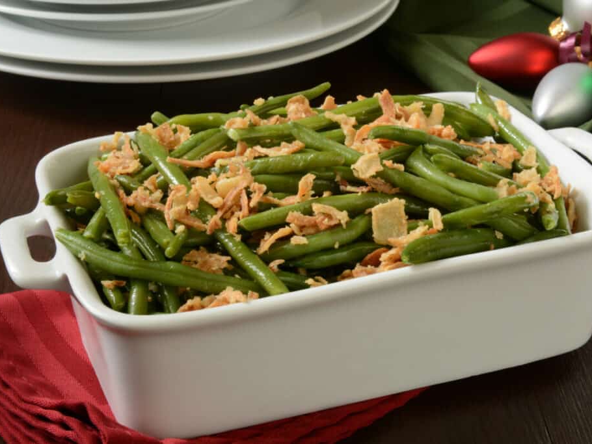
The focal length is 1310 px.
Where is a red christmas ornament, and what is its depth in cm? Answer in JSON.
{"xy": [516, 59], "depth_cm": 78.6}
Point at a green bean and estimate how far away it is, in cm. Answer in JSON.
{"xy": [150, 268], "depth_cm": 54.0}
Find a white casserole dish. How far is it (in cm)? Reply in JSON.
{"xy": [343, 316], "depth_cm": 52.7}
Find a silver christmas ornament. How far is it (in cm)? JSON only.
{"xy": [566, 95], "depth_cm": 74.2}
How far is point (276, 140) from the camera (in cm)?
60.2
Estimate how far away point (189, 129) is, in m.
0.62
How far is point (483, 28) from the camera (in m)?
0.89
